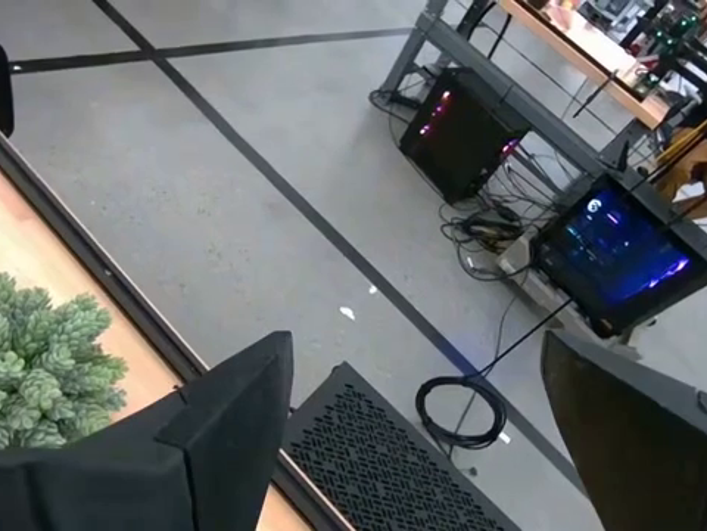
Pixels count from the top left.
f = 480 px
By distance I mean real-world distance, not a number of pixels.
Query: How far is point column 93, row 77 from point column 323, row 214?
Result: about 1.05 metres
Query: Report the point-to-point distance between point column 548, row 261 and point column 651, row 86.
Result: about 0.94 metres
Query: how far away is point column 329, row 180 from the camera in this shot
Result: about 2.15 metres
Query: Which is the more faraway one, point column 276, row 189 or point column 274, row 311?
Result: point column 276, row 189
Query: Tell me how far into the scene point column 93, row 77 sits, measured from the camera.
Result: about 1.90 metres
